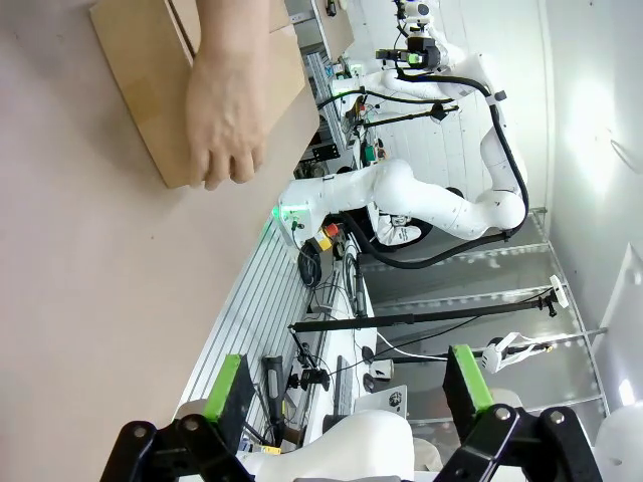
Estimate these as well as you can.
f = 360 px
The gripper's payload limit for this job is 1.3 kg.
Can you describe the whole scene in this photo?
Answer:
The view is turned on its side and shows a workspace with white robot arms, black cables and a metal frame against pale walls. A person's hand rests on a brown cardboard box on a plain, pale surface. Two black gripper fingers with green pads show at the bottom edge.
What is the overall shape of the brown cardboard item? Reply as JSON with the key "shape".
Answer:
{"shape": "rectangular"}
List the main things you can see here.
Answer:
A hand, a cardboard box, white robot arms, black cables, a metal frame, a black pole and gripper fingers with green pads.
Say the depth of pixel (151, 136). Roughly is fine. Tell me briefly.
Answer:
421 millimetres.
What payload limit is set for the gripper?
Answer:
1.3 kg
